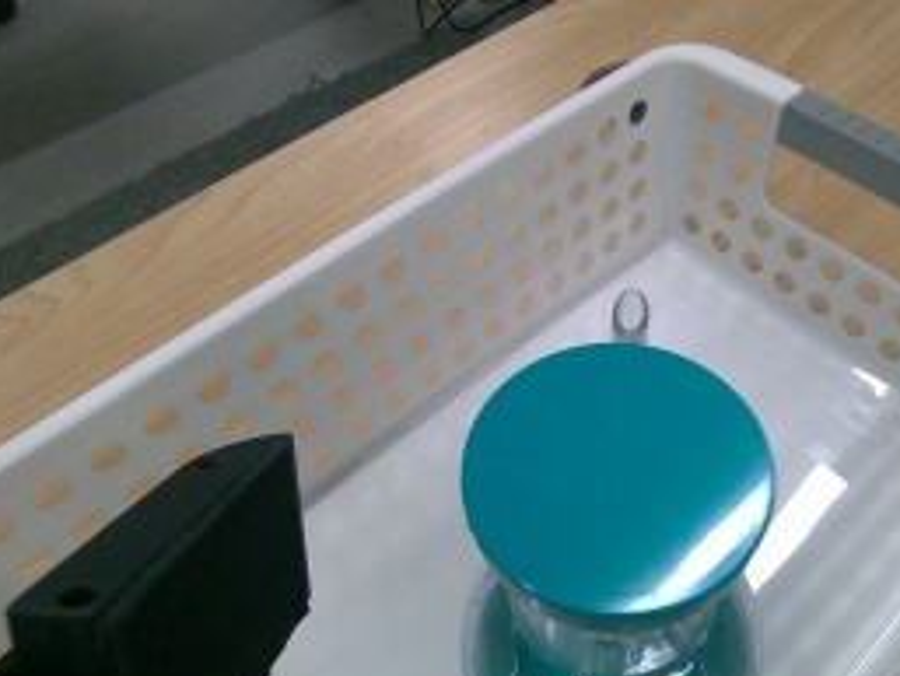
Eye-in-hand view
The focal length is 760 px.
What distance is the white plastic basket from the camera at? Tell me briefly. Somewhere near 8.5 in.
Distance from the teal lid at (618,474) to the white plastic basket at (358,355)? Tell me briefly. ~5.2 in
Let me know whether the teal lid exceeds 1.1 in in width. Yep.
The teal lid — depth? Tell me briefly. Estimated at 4.1 in.
